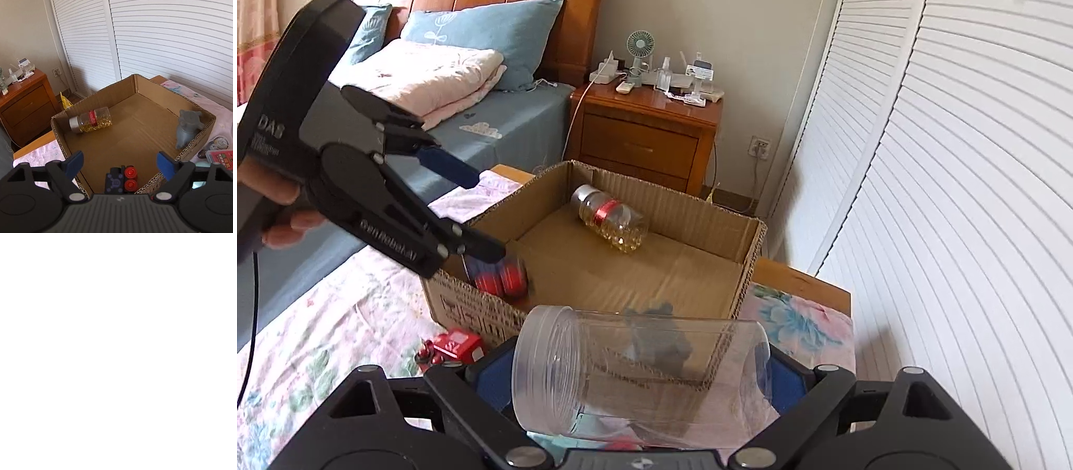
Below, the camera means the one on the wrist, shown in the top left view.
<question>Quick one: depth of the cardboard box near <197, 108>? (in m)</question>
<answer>Close to 0.255 m.</answer>
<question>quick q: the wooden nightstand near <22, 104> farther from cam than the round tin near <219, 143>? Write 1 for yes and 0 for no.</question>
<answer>1</answer>
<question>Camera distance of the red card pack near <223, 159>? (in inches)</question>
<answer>Depth: 8.5 in.</answer>
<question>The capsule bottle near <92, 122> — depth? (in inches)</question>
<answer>Maybe 12.3 in.</answer>
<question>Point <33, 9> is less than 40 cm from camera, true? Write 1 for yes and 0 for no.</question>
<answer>0</answer>
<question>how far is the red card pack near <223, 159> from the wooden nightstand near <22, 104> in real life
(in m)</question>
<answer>About 1.092 m, straight-line.</answer>
